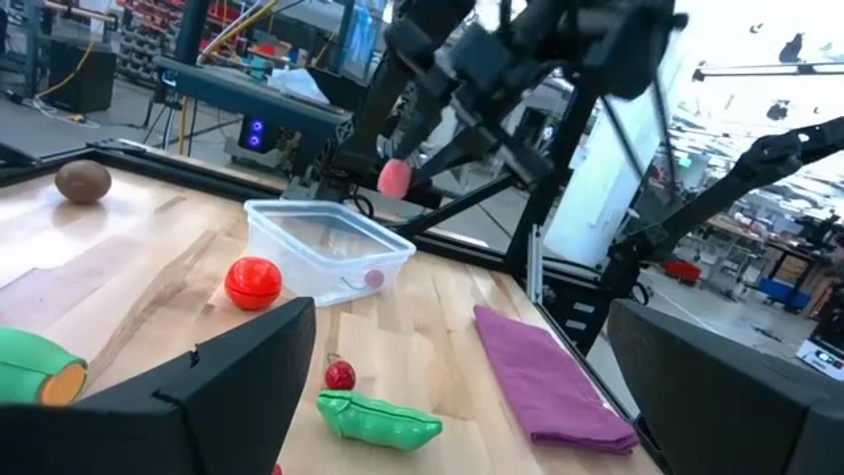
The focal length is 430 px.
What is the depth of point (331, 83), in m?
1.014
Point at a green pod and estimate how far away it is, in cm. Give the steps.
Location: (361, 417)
Endpoints: (318, 406), (431, 438)
Apparent span = √((431 − 318)² + (438 − 406)²) = 117 px
True span ≈ 8.8 cm
Depth = focal length × true span / apparent span = 430 × 8.8 / 117 = 32.3 cm
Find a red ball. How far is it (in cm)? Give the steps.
Location: (253, 277)
Endpoints: (224, 283), (281, 283)
Apparent span = 281 − 224 = 57 px
True span ≈ 5.5 cm
Depth = focal length × true span / apparent span = 430 × 5.5 / 57 = 41.5 cm
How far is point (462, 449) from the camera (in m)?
0.358
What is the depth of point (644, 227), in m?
0.852
